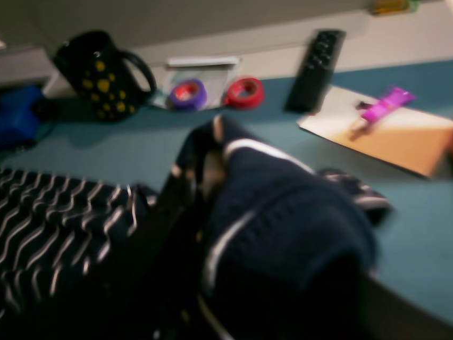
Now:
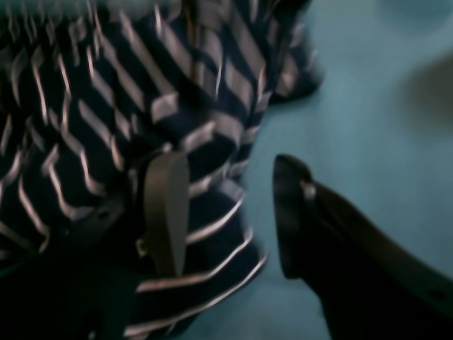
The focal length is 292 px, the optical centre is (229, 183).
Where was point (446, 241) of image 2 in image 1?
out of view
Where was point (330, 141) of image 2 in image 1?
out of view
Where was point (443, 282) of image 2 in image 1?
on the gripper
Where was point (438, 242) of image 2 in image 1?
out of view
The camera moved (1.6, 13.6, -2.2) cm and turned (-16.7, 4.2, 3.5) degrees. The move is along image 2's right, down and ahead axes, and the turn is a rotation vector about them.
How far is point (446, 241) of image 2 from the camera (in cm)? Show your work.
Match in image 1: out of view, so can't triangulate
Depth by eye ≈ 20.4 cm
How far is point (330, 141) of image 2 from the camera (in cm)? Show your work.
Match in image 1: out of view, so can't triangulate
Depth by eye ≈ 24.6 cm
